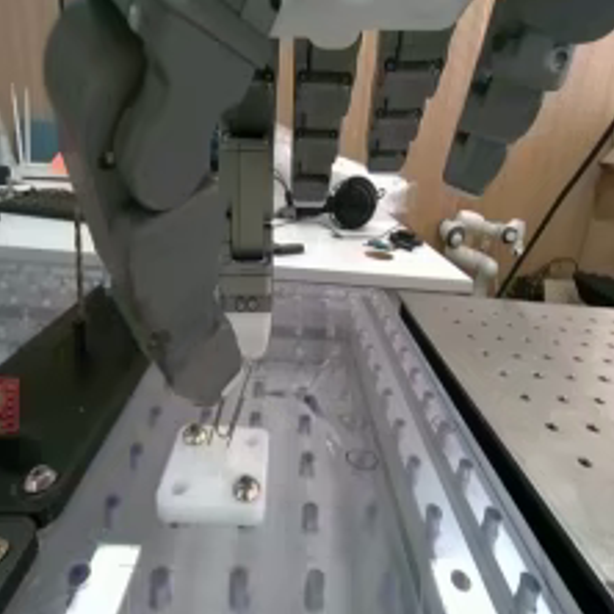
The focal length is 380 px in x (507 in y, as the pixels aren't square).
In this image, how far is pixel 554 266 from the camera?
265.8cm

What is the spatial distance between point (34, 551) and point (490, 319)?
0.33m

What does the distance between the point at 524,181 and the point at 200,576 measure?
114.60 inches

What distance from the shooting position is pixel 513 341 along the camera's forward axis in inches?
11.56

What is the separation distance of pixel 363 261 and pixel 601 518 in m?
0.56

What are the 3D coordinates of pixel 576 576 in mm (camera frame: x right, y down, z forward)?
(99, 75, 137)

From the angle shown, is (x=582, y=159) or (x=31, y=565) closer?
(x=31, y=565)

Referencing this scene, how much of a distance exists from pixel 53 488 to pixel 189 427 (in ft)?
0.16

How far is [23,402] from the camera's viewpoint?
168 millimetres

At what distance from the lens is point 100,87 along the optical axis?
61 millimetres

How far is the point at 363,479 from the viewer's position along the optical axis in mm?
161

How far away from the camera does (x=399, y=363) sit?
0.809 ft

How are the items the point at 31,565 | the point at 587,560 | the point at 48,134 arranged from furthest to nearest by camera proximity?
the point at 48,134
the point at 587,560
the point at 31,565

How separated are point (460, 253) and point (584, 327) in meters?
2.21

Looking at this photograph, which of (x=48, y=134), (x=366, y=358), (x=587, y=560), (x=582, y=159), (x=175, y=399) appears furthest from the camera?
(x=582, y=159)

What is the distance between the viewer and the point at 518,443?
18.9 cm

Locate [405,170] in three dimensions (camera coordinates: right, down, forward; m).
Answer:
(0.617, -0.648, 2.370)

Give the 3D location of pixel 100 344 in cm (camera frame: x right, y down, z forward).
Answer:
(-11.8, 1.6, 21.7)

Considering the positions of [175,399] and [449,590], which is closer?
[449,590]

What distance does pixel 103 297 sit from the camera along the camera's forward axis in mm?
271

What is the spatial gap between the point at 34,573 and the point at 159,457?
0.166 feet

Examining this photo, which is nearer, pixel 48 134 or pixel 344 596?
pixel 344 596

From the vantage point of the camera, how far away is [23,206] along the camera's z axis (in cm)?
76.8
